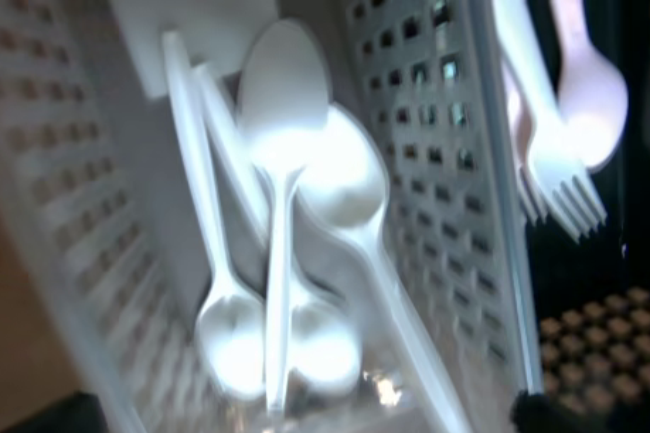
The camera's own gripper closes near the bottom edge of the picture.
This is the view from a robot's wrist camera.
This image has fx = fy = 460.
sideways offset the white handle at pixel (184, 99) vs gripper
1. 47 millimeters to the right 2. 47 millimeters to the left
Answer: 2
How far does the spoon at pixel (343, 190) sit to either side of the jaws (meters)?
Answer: 0.017 meters to the right.
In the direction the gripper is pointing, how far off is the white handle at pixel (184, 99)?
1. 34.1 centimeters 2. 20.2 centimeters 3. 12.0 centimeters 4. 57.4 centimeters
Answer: 3
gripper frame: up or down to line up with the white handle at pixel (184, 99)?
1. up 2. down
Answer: 1
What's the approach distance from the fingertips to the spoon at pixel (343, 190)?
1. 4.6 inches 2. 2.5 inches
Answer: 1
